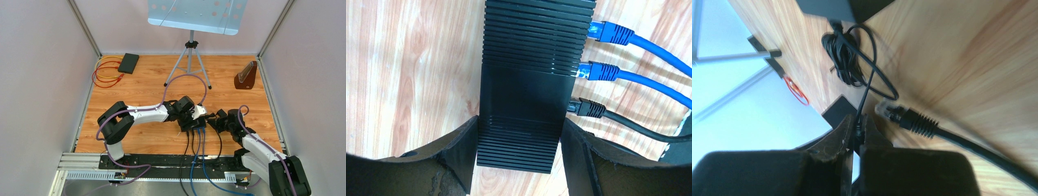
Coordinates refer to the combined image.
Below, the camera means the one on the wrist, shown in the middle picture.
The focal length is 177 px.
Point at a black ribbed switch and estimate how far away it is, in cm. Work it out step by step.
Pixel: (525, 82)
Endpoints: (480, 81), (573, 86)
Size in the image = sqrt((573 - 480)**2 + (86 - 81)**2) = 93 px
Physical size ~ 6.4 cm
Depth = focal length * physical size / size in the image = 177 * 6.4 / 93 = 12.2 cm
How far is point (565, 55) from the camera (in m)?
0.113
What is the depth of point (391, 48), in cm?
15.1
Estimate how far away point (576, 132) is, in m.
0.107
